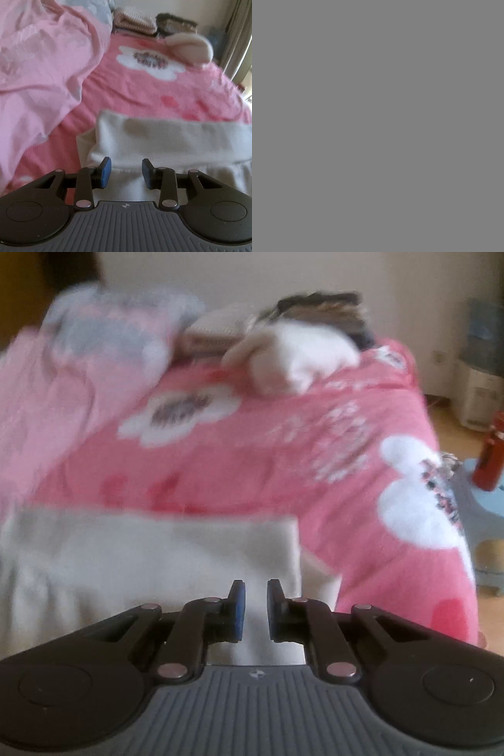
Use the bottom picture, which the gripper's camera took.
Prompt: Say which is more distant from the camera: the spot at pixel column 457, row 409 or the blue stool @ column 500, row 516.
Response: the spot at pixel column 457, row 409

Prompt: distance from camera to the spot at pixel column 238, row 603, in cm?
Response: roughly 10.2 cm

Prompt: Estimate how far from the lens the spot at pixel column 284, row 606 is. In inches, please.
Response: roughly 3.8 in

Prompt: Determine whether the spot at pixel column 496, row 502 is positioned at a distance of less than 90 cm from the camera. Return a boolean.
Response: true

